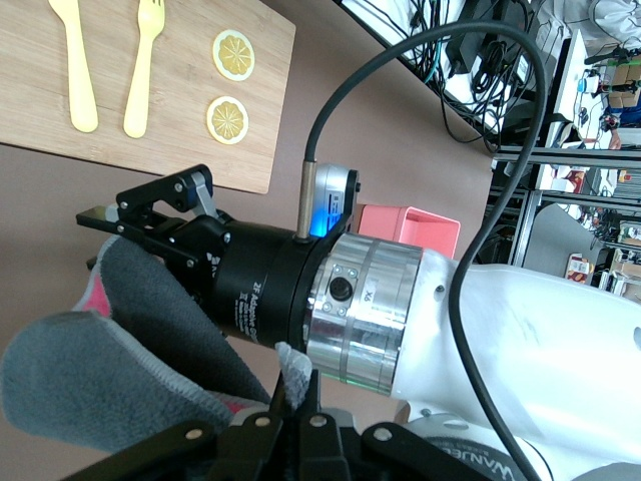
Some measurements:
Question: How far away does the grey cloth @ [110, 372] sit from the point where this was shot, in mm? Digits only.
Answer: 161

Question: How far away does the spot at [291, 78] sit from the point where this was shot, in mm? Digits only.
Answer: 568

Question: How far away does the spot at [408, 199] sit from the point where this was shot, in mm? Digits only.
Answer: 881

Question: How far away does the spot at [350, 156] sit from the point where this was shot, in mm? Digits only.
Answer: 702

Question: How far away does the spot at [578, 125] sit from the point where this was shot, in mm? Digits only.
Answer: 1836

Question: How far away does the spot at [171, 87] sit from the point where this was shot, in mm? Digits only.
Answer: 442

